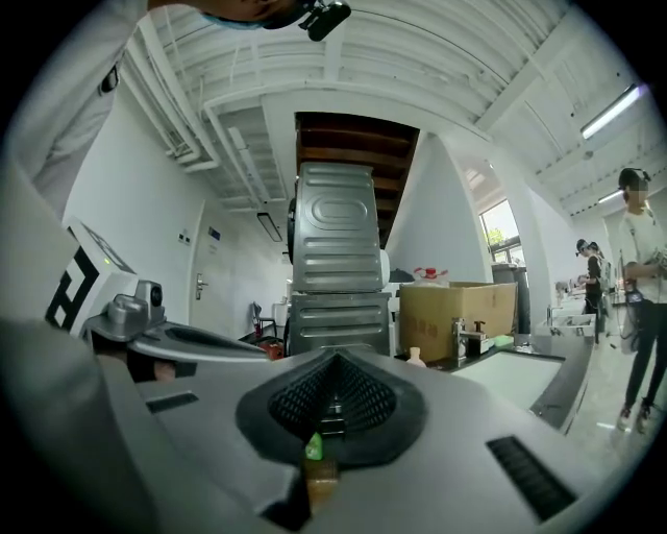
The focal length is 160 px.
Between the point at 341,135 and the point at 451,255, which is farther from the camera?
the point at 341,135

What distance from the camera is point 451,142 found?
1.219 metres

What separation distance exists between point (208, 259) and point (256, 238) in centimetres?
174.7

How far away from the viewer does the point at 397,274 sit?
1.526 metres

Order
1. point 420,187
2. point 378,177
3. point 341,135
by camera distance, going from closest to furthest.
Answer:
point 341,135, point 420,187, point 378,177

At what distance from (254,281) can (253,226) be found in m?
1.230

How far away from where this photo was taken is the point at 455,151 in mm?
1336

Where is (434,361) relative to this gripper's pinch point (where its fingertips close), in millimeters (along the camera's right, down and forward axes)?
(401, 318, 416)

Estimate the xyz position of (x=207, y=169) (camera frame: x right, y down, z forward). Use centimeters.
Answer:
(-176.6, -137.7, 157.9)

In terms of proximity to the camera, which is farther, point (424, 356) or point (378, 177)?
point (378, 177)

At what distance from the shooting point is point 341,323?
769mm

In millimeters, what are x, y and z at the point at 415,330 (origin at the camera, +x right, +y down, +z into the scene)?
(490, 377, 885)

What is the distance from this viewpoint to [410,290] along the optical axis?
0.979 meters

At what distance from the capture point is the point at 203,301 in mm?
1704

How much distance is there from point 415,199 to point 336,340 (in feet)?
5.896

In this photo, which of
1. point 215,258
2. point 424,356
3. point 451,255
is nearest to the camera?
point 424,356

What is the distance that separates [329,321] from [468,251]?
46.81 inches

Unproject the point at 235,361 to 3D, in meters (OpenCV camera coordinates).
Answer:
(-0.068, 0.062, 0.086)

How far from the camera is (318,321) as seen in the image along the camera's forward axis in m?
0.752

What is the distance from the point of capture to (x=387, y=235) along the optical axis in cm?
224.0

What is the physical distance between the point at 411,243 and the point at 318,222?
142.0 cm

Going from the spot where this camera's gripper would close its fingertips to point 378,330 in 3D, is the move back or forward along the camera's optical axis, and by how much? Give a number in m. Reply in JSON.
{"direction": "forward", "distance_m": 0.684}

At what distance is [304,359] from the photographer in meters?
0.091

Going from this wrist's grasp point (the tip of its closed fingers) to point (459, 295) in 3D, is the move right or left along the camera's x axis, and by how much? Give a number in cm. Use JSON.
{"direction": "right", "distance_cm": 55.2}

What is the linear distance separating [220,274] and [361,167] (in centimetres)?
243.0

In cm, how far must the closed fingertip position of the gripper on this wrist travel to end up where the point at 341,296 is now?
68.8
